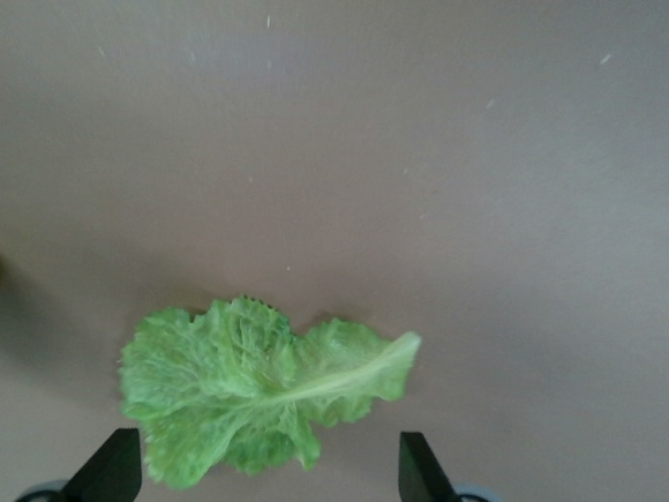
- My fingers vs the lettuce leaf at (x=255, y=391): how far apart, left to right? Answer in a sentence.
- Compared with the fingertips, the lettuce leaf at (x=255, y=391) sits off to the side by 1.4 centimetres to the left.
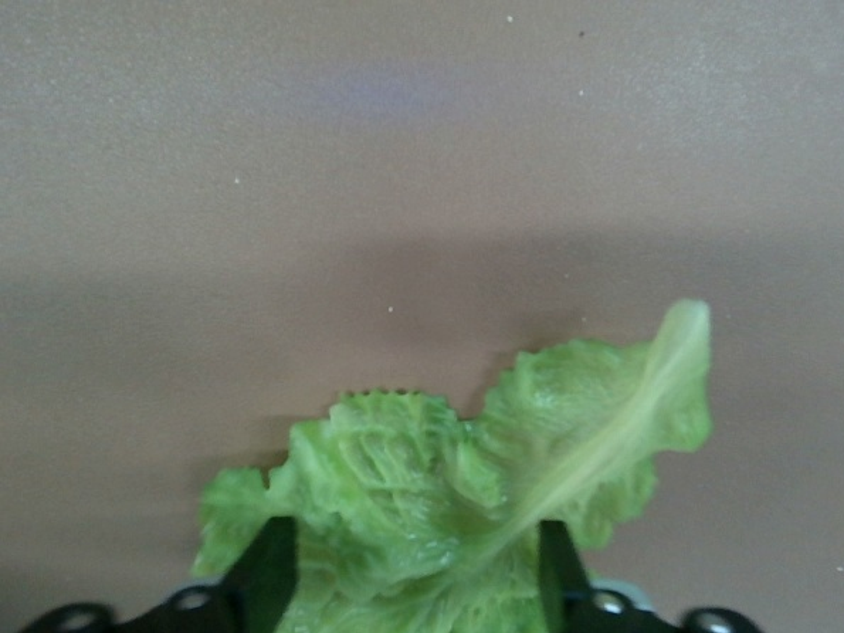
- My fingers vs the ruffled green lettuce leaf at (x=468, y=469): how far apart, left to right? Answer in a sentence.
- Compared with the fingertips, the ruffled green lettuce leaf at (x=468, y=469) sits off to the side by 1.4 centimetres to the right.
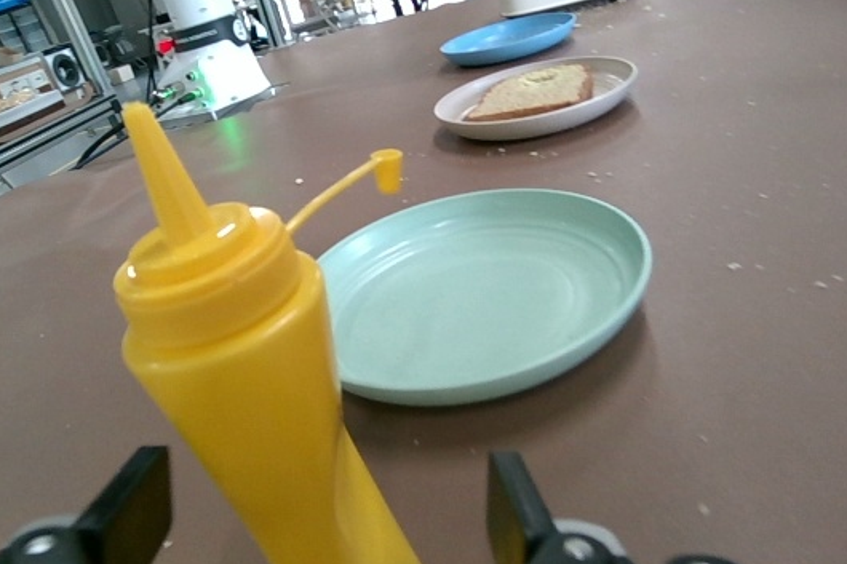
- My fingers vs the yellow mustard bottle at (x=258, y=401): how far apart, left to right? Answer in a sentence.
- Compared with the fingertips, the yellow mustard bottle at (x=258, y=401) sits off to the side by 1.3 centimetres to the left.
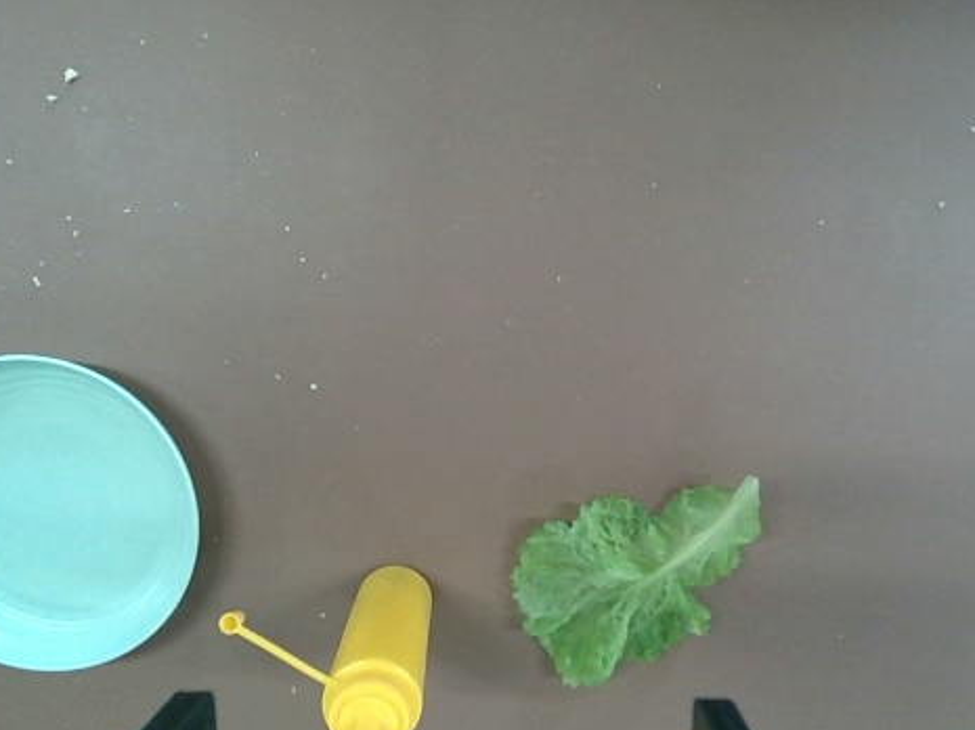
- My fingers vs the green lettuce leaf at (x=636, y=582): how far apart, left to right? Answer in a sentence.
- Compared with the fingertips, the green lettuce leaf at (x=636, y=582) sits off to the side by 8.9 centimetres to the right.
